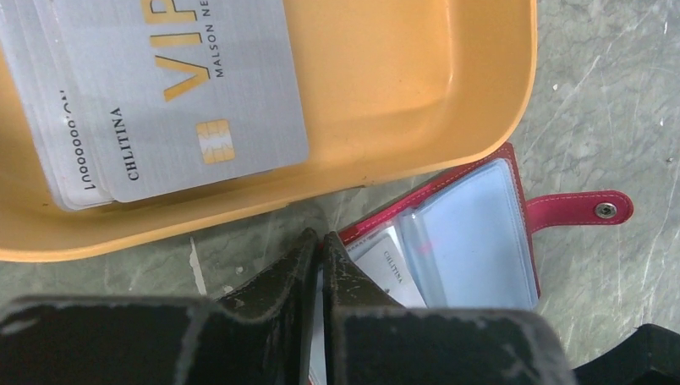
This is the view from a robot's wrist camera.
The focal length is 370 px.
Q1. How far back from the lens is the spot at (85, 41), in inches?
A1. around 3.3in

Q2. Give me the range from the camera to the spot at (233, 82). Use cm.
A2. around 9.8cm

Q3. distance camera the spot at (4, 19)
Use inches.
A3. around 3.1in

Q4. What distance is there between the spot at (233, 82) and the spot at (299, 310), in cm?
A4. around 6.2cm

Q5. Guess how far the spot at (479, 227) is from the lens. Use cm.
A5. around 18.7cm

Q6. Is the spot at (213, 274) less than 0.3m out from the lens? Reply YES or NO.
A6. YES

